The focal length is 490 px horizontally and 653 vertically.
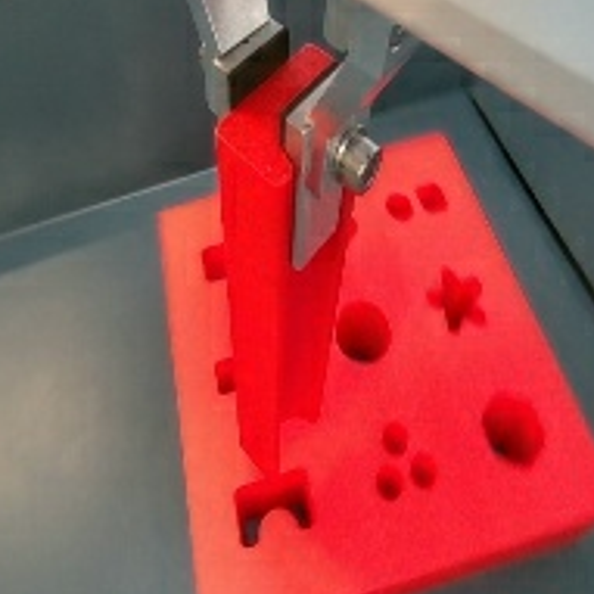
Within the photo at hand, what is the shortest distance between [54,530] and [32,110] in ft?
0.812

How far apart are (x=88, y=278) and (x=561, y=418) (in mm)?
352

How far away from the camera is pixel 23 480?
12.66 inches

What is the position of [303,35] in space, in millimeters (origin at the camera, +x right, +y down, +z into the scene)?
(5, -169, 424)

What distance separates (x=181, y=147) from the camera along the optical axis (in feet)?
1.432

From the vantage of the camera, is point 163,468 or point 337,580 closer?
point 337,580

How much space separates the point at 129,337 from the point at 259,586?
190 millimetres

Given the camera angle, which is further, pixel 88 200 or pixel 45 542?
pixel 88 200

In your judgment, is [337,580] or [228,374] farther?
[228,374]

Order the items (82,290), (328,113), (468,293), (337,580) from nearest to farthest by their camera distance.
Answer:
(328,113) < (337,580) < (468,293) < (82,290)

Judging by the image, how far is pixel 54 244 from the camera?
1.359 feet

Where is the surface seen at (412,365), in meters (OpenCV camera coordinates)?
(0.071, 0.032, 0.308)

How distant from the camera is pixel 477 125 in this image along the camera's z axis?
476mm

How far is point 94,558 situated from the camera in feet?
0.987

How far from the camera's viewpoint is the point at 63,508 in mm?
314

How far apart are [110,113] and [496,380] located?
0.333m

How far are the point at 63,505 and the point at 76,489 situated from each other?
0.035 feet

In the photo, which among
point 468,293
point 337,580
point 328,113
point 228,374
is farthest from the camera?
point 468,293

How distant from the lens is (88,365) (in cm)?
36.2

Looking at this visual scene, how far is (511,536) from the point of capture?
264mm

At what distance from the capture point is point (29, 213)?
1.366 feet

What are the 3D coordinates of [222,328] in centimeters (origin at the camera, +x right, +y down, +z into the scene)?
(-5.0, 1.6, 32.0)

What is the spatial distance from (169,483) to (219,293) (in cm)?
10.3
